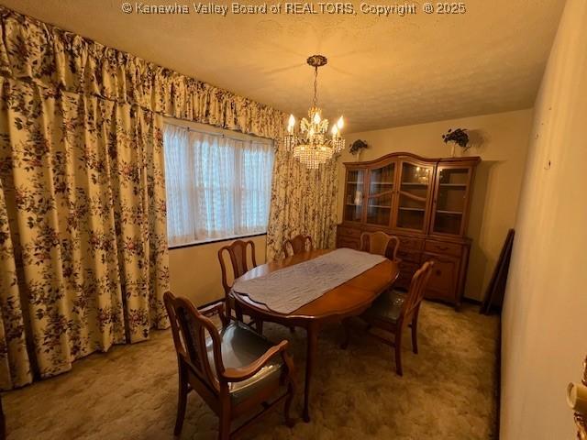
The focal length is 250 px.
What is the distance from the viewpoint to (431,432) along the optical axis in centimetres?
150

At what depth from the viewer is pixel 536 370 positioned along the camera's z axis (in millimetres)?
812

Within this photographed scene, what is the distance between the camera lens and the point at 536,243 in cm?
119

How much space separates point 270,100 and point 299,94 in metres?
0.40

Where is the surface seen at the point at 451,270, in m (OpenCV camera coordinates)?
(1.92, 0.62, 3.05)

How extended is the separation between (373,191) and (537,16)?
2.50 m

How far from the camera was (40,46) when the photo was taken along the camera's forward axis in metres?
1.62

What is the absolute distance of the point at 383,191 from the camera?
3680 mm

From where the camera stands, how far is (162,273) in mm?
2346

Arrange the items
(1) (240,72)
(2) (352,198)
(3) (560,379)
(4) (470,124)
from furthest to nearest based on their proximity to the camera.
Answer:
1. (2) (352,198)
2. (4) (470,124)
3. (1) (240,72)
4. (3) (560,379)

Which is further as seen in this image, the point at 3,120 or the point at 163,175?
the point at 163,175

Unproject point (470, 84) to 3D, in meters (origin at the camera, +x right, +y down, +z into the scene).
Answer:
(1.59, -1.21, 2.25)

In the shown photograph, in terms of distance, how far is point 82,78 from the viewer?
1772 millimetres

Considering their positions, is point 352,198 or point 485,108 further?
point 352,198

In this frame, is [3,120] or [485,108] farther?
[485,108]

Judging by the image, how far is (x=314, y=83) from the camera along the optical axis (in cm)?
237

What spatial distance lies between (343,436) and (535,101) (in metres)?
3.43

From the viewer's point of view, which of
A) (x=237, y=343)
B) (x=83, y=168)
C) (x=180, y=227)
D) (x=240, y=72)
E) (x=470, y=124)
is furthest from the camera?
(x=470, y=124)

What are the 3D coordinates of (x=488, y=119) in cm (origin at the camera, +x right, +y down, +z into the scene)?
(237, -122, 305)

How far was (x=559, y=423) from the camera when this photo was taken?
1.76ft

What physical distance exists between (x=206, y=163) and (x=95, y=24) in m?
1.36

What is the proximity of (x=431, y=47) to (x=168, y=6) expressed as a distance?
1670mm

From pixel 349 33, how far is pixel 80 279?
2549 millimetres
